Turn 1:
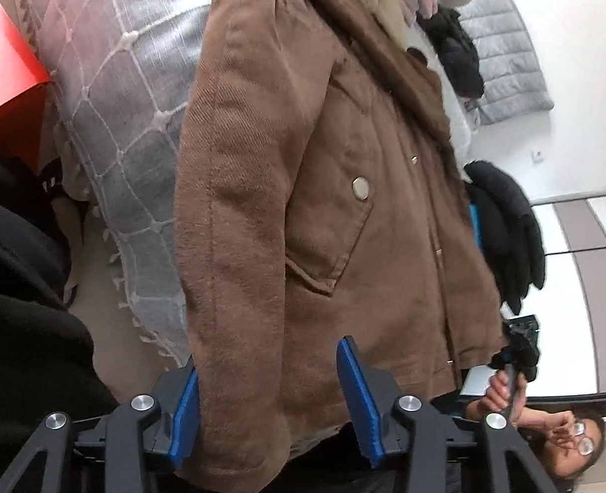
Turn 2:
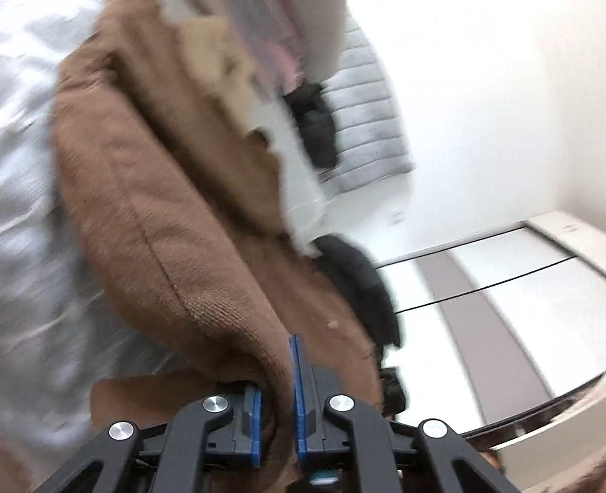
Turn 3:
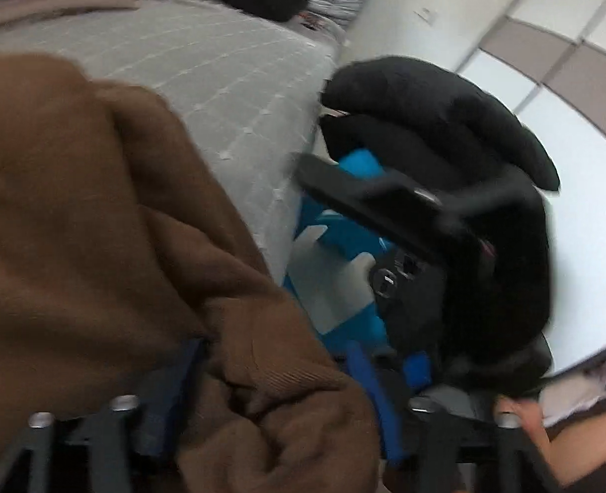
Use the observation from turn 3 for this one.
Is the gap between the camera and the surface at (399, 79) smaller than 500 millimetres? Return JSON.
{"estimate": true}
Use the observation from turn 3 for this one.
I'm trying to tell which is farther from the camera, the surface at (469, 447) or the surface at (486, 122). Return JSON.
{"estimate": "surface at (486, 122)"}
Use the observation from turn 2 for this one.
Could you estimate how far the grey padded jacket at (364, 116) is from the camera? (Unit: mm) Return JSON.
{"estimate_mm": 1972}
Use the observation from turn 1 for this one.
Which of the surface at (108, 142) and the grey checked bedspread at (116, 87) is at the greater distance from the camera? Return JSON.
{"estimate": "surface at (108, 142)"}
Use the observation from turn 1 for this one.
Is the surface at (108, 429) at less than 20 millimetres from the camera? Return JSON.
{"estimate": false}
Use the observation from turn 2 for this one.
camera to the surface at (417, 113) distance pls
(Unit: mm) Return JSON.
{"estimate_mm": 1985}
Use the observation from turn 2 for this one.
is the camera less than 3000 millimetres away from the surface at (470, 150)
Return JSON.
{"estimate": true}
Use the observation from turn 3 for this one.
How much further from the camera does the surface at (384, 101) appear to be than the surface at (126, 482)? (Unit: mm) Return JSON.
{"estimate_mm": 354}
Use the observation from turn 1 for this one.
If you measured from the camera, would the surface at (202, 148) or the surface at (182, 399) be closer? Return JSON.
{"estimate": "surface at (182, 399)"}
